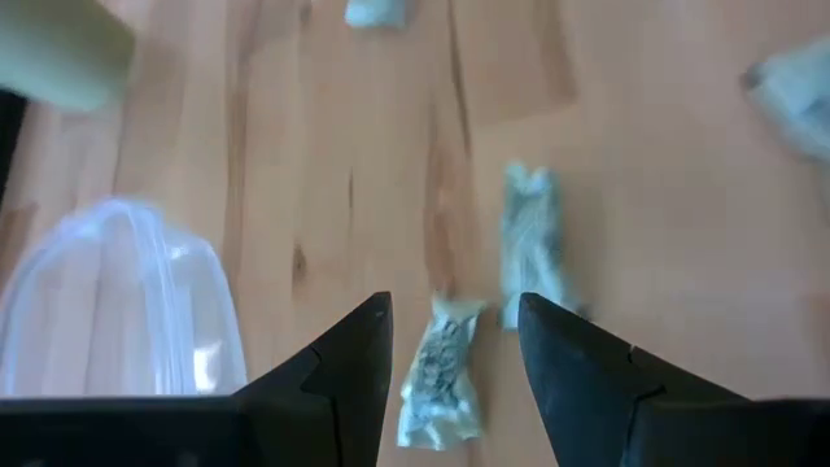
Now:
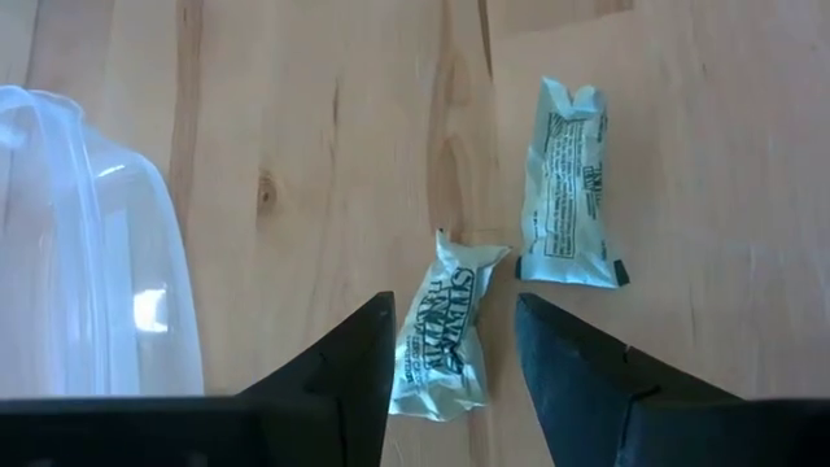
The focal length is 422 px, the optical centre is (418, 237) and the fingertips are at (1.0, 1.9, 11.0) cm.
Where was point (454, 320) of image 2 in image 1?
[447, 364]
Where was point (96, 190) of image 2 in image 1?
[171, 268]
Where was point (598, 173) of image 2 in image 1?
[554, 237]
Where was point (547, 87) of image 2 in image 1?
[512, 172]
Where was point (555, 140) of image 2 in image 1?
[520, 213]
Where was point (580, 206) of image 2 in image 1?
[541, 265]
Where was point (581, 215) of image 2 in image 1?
[543, 272]
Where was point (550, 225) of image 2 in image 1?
[521, 281]
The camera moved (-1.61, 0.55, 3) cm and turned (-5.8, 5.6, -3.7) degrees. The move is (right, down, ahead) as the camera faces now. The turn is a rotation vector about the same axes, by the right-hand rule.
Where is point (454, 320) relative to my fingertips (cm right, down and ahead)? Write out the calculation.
Match in image 1: (447, 364)
Lens distortion: small
Corrected for the turn = (447, 364) rotated by (5.8, -5.6, 3.7) degrees = (399, 319)
Shift in x = 399 - 454 = -55 px
Pixels from centre = 399 - 418 = -19 px
Depth = (focal length × move right - pixels from centre × move ahead) / shift = (422 × (-1.61) - (-19) × 3) / (-55) = (-679.42 - (-57)) / (-55) = -622.42 / (-55) = 11.3 cm
Right of the camera = (x - centre x) × depth / focal length = (454 - 418) × 11.3 / 422 = 1.0 cm
Down from the camera = (y - centre y) × depth / focal length = (320 - 237) × 11.3 / 422 = 2.2 cm
Offset = (right, down, depth) - fingertips = (1.0, 2.2, 11.3) - (1.0, 1.9, 11.0) = (0.0, 0.3, 0.3) cm
Would the fingertips close on that exact spot? yes
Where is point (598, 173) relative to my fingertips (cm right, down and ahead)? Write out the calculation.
Match in image 1: (554, 237)
Lens distortion: small
Corrected for the turn = (554, 237) rotated by (5.8, -5.6, 3.7) degrees = (511, 202)
Shift in x = 511 - 598 = -87 px
Pixels from centre = 511 - 418 = 93 px
Depth = (focal length × move right - pixels from centre × move ahead) / shift = (422 × (-1.61) - 93 × 3) / (-87) = (-679.42 - 279) / (-87) = -958.42 / (-87) = 11.0 cm
Right of the camera = (x - centre x) × depth / focal length = (598 - 418) × 11.0 / 422 = 4.7 cm
Down from the camera = (y - centre y) × depth / focal length = (173 - 237) × 11.0 / 422 = -1.7 cm
Offset = (right, down, depth) - fingertips = (4.7, -1.7, 11.0) - (1.0, 1.9, 11.0) = (3.7, -3.6, 0.0) cm
Would the fingertips close on that exact spot? no
